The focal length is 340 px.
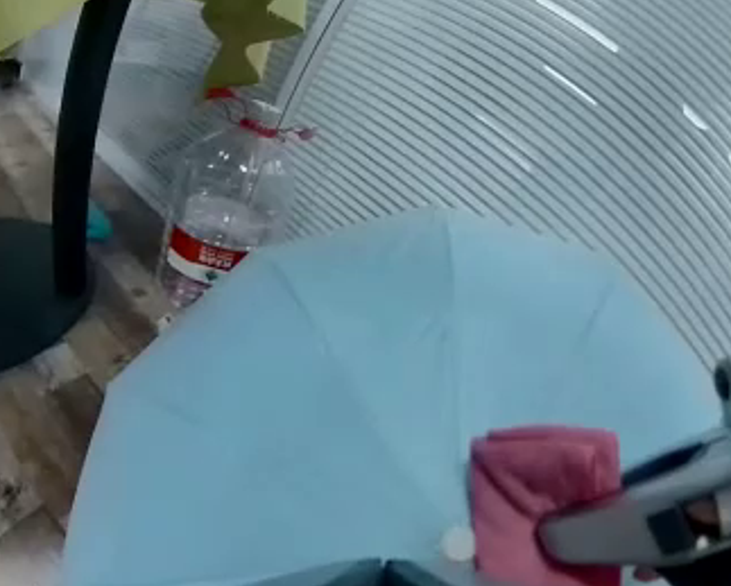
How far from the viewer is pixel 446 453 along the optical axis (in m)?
0.198

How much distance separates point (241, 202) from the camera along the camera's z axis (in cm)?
72.8

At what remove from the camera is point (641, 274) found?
552mm

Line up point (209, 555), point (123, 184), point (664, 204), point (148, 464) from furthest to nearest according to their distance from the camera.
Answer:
point (123, 184)
point (664, 204)
point (148, 464)
point (209, 555)

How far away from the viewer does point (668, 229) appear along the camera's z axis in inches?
20.34

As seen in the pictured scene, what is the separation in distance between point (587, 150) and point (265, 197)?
0.642 meters

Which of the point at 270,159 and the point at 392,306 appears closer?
the point at 392,306

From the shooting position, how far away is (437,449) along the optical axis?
7.91 inches

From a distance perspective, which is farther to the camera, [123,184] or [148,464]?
[123,184]

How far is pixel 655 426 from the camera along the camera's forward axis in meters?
0.225

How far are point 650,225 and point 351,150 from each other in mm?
618

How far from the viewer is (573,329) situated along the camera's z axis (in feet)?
0.934

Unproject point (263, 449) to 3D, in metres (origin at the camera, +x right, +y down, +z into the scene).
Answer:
(-0.077, 0.112, 0.228)

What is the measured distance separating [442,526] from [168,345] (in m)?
0.335

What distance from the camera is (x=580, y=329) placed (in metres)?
0.285

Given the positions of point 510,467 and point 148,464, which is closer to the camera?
point 510,467

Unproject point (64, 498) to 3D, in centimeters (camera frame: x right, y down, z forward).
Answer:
(-50.2, 29.7, 38.1)

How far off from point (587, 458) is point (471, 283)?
0.204 metres

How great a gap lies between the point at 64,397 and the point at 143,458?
0.461 meters

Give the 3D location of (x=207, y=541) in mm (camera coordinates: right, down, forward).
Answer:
(-119, 173, 190)

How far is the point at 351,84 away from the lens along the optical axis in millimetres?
750

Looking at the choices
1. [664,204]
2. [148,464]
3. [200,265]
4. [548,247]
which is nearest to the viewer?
[148,464]

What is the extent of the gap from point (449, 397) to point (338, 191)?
67.8 cm
